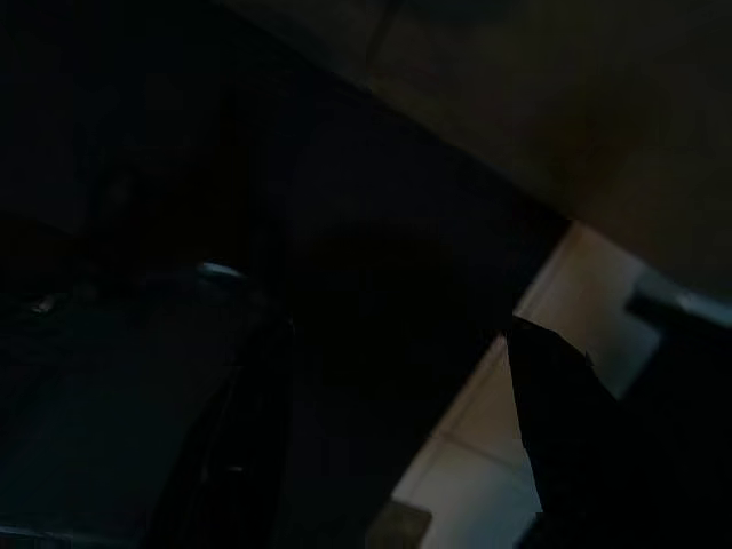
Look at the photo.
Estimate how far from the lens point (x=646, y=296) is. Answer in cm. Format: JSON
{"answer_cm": 70.1}

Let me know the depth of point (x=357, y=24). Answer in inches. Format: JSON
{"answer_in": 15.9}

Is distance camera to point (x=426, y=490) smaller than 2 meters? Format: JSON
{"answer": true}

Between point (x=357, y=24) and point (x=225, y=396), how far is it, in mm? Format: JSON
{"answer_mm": 400}

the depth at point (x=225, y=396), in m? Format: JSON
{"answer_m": 0.080}

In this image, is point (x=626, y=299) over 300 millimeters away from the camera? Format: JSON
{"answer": true}

